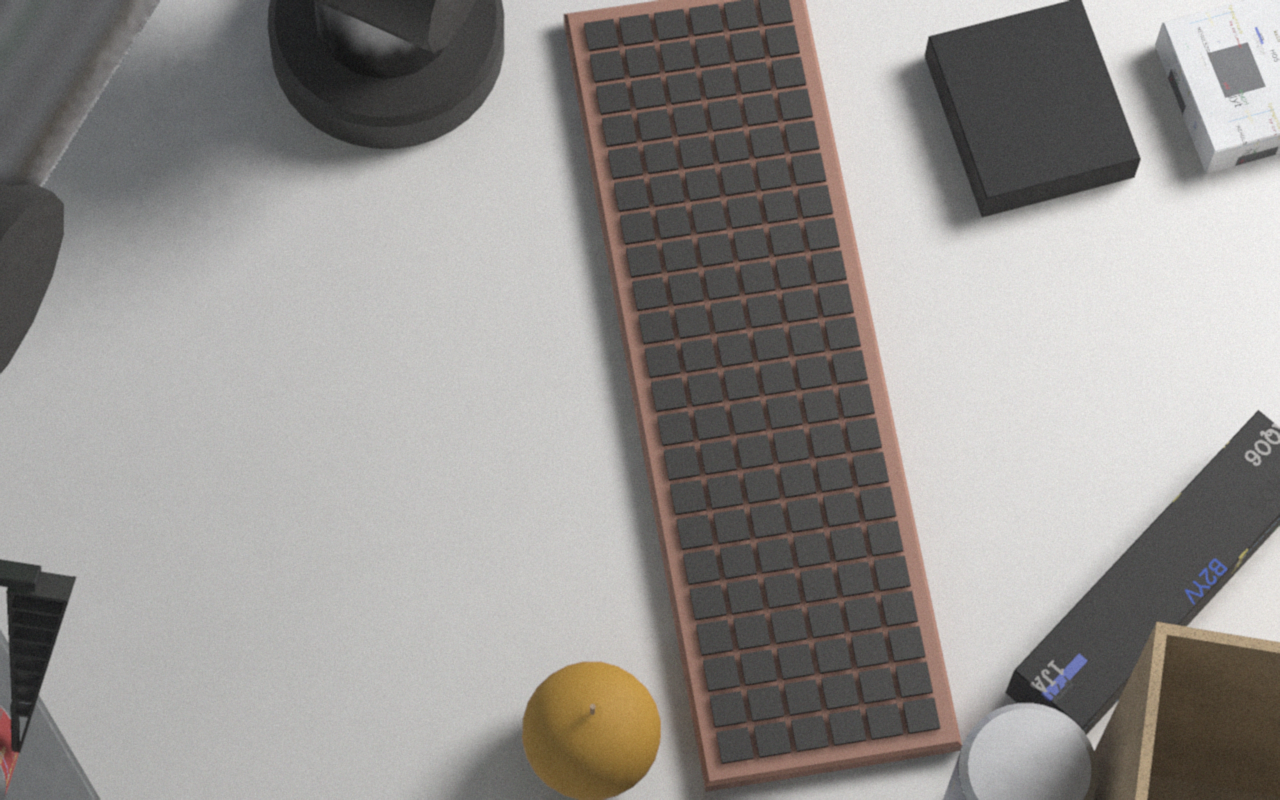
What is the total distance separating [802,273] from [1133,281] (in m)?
0.177

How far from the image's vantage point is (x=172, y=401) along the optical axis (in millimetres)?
2015

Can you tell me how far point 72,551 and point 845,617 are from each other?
395mm

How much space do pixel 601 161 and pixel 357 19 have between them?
0.165 meters

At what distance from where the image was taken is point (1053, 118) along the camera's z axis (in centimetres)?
205.9

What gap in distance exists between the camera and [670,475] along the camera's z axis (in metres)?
1.989

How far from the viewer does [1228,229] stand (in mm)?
2066

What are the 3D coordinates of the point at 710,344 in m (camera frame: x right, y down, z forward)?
(0.036, -0.029, 2.016)

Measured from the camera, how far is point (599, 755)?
1892mm

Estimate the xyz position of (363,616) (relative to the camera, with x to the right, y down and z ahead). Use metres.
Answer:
(-0.140, 0.110, 1.975)

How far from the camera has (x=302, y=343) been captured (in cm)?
202.8

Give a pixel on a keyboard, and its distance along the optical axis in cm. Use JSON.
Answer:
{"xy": [758, 391], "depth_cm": 200.7}

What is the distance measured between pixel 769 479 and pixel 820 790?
16.2 centimetres

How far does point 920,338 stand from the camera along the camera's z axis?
203.9cm

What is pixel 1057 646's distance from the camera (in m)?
1.938
